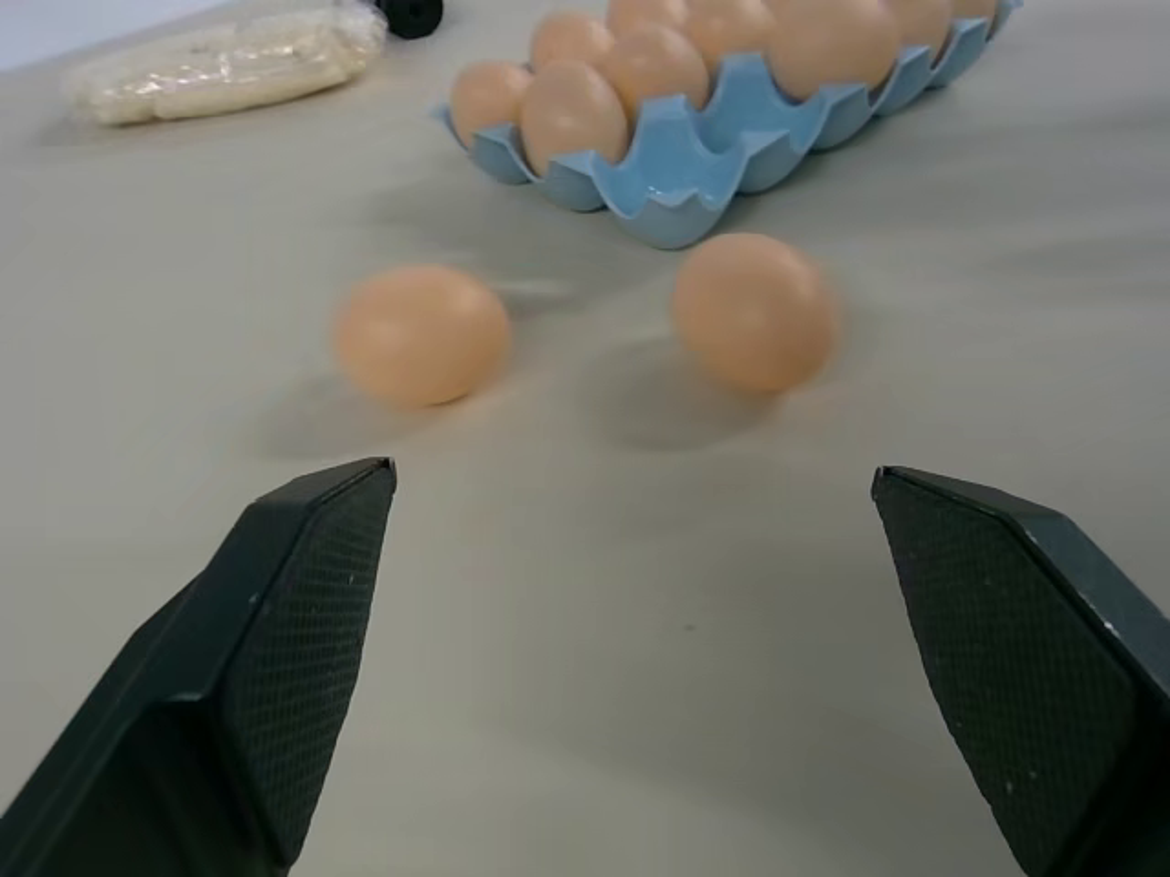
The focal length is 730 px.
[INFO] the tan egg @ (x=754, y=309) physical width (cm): 5
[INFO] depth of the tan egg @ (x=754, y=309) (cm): 18
